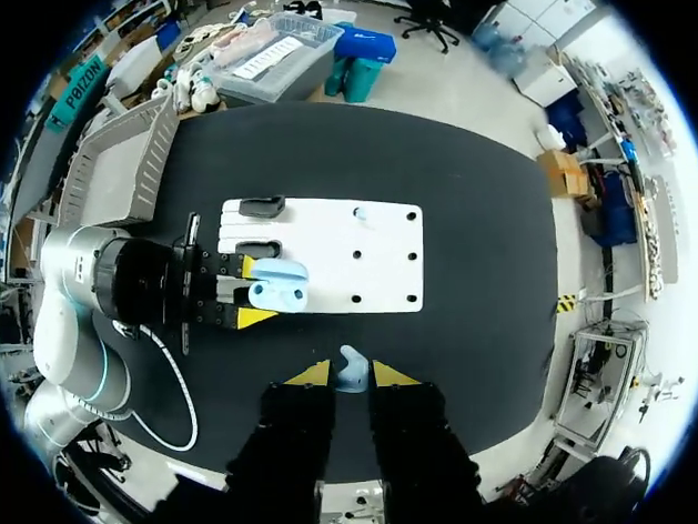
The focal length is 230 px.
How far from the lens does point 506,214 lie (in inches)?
14.71

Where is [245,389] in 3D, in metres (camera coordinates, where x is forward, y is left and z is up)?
(0.296, 0.160, -0.193)

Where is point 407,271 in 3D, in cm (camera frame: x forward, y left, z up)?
(33.0, -8.5, -1.3)

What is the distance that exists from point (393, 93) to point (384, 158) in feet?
4.278

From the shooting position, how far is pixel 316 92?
0.659 meters

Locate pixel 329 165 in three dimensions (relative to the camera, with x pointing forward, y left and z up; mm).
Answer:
(339, 31, 148)

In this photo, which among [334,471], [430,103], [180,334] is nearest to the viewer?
[180,334]

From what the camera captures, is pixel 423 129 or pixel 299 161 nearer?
pixel 299 161

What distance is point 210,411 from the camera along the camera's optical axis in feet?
0.930

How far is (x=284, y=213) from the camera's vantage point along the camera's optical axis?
31.7cm

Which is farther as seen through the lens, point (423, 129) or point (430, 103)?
point (430, 103)

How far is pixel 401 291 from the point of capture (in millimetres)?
327

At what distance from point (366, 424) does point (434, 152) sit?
1.570 feet

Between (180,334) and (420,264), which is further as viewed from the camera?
(420,264)

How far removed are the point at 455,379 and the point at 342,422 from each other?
8.05 inches

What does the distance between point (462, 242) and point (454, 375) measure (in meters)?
0.227

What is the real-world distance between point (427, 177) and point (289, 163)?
22.4 centimetres

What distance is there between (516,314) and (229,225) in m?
0.522

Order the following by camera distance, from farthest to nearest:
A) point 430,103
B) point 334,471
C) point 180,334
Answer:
1. point 430,103
2. point 334,471
3. point 180,334

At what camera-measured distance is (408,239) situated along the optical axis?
33.5cm

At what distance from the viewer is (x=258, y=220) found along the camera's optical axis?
312mm

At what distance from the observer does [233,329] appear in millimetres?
302

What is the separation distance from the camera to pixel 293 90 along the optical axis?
515 mm
